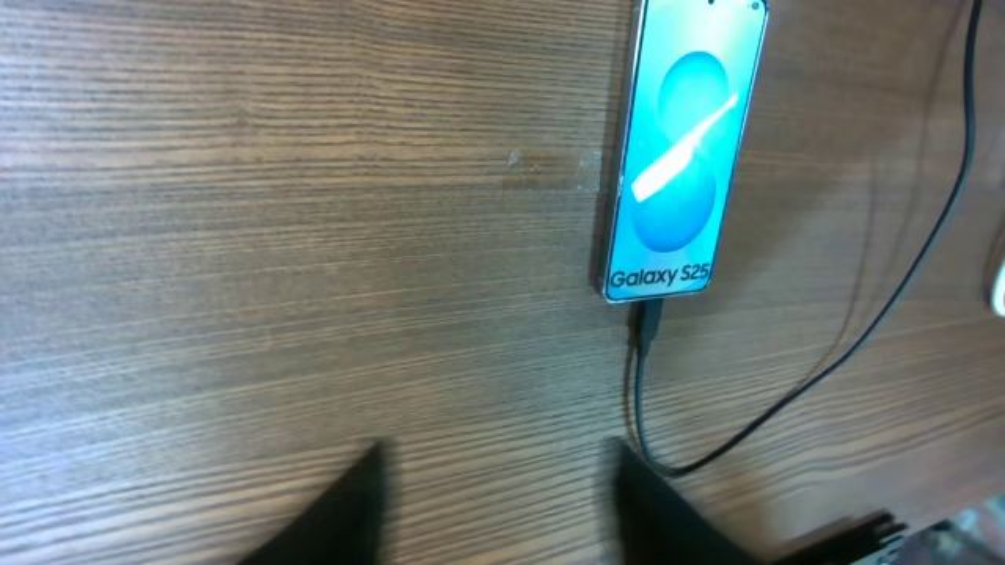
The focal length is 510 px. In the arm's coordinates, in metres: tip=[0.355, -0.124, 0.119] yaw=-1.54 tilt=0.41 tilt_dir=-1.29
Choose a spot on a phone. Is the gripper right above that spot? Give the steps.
Phone: at (699, 36)
Where the gripper would land: (378, 260)
Offset right in the picture ≈ 0.144 m
Offset up in the picture ≈ 0.090 m
Picture right, in the arm's axes = (cos(yaw), sin(yaw)) = (cos(-1.54), sin(-1.54)) = (0.031, -1.000)
Picture up, in the arm's axes = (-sin(yaw), cos(yaw)) = (1.000, 0.031)
Move = offset right × picture right + offset up × picture up = 0.144 × (0.031, -1.000) + 0.090 × (1.000, 0.031) = (0.094, -0.141) m
Goal = tip + move = (0.355, -0.124) + (0.094, -0.141) = (0.449, -0.265) m
Distance to move = √(0.094² + (-0.141)²) = 0.169 m
Lined up (within 0.02 m)? 0.169 ≥ 0.02, so no
